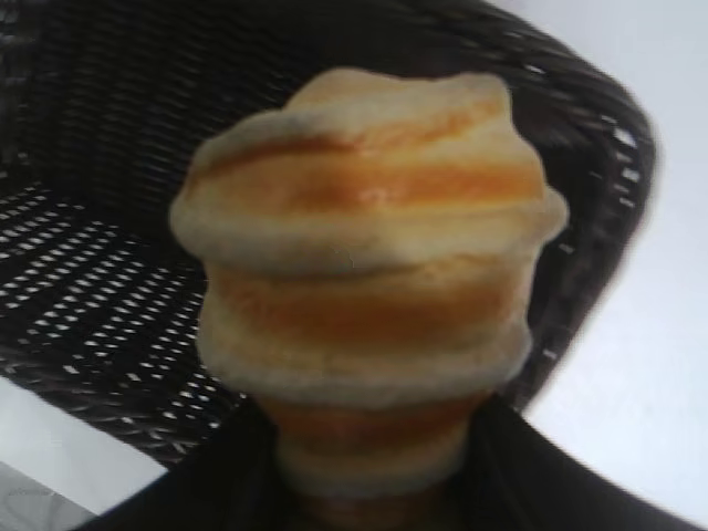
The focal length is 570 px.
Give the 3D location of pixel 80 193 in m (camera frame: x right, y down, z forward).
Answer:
(-0.149, -0.032, 0.307)

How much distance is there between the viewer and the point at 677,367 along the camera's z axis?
304 mm

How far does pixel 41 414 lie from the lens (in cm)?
31.9

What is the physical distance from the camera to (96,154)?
0.303 meters

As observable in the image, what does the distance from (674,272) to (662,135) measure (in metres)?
0.072

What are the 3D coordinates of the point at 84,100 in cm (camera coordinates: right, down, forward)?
(-14.2, -8.0, 29.9)

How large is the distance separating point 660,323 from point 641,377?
3.1 cm

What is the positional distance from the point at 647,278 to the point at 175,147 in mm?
258

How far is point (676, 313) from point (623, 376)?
0.043 meters

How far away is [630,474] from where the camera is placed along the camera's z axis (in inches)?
12.14

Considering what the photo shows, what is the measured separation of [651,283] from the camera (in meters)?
0.302

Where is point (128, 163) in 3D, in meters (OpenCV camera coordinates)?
(-0.122, -0.048, 0.304)

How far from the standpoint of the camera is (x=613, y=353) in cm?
30.5

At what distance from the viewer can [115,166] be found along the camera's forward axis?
0.997 ft

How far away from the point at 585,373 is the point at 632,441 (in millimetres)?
45

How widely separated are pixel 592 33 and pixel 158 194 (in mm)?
241

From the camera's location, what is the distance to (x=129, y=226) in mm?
306

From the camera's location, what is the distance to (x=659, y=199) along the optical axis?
0.979 ft
